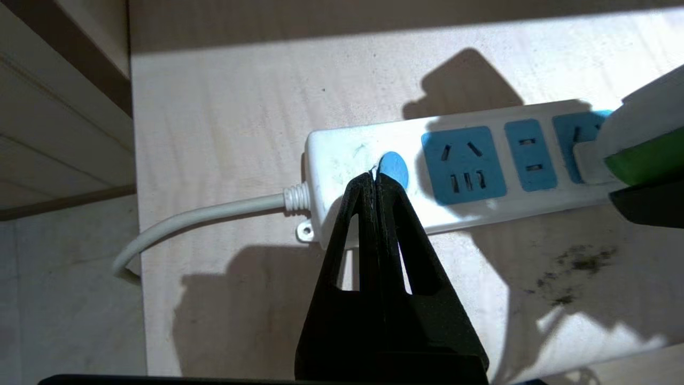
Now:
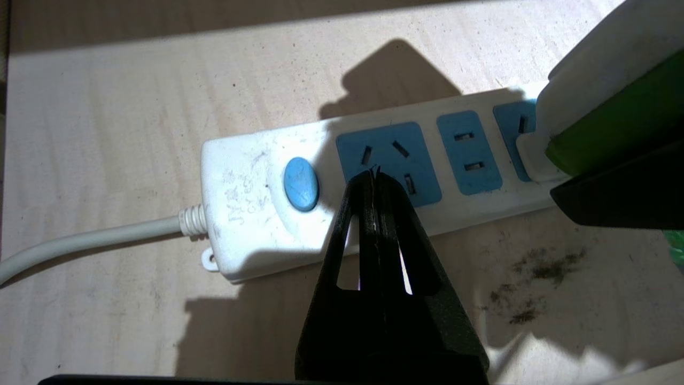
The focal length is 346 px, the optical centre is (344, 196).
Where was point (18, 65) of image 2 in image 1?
[139, 64]
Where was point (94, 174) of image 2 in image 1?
[210, 162]
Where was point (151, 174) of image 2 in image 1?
[257, 165]
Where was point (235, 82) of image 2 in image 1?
[325, 87]
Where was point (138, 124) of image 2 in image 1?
[243, 121]
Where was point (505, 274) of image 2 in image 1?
[549, 264]
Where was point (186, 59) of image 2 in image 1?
[281, 64]
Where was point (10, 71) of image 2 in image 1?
[133, 70]
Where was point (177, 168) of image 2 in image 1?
[278, 161]
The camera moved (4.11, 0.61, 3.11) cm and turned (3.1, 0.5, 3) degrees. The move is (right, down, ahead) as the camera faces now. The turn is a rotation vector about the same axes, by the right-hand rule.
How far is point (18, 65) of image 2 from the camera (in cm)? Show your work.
Same point in image 1: (139, 64)
Lens distortion: small
Without the rotation = (139, 64) rotated by (-3.1, -0.5, -3) degrees = (133, 95)
Parallax in x = 133 − 18 = 115 px
Pixels from centre = 133 − 344 = -211 px
Depth = (focal length × move right − pixels from centre × move ahead) ÷ parallax = (346 × 4.11 − (-211) × 3.11) ÷ 115 = (1422.06 − (-656.21)) ÷ 115 = 2078.27 ÷ 115 = 18.1 cm
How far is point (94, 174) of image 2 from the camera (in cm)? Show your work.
Same point in image 1: (210, 162)
Lens distortion: small
Without the rotation = (210, 162) rotated by (-3.1, -0.5, -3) degrees = (206, 188)
Parallax in x = 206 − 94 = 112 px
Pixels from centre = 206 − 344 = -138 px
Depth = (focal length × move right − pixels from centre × move ahead) ÷ parallax = (346 × 4.11 − (-138) × 3.11) ÷ 112 = (1422.06 − (-429.18)) ÷ 112 = 1851.24 ÷ 112 = 16.5 cm
